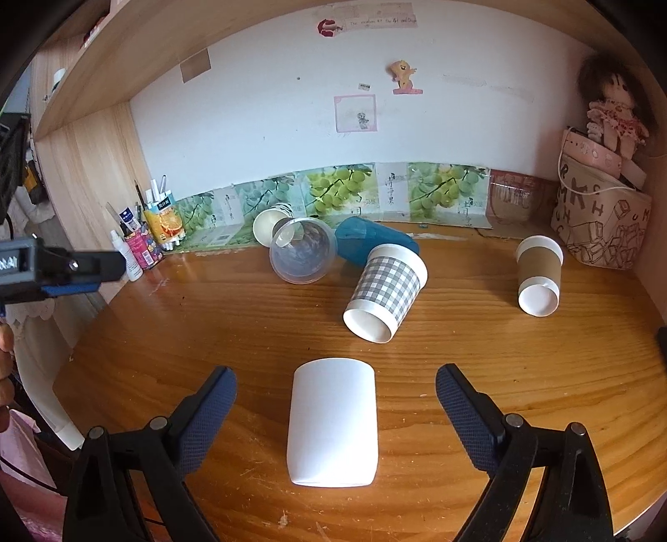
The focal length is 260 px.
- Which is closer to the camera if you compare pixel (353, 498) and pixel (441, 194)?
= pixel (353, 498)
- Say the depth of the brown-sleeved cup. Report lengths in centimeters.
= 22.1
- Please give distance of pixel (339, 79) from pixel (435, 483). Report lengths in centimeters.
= 54.1
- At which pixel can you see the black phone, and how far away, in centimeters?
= Not visible
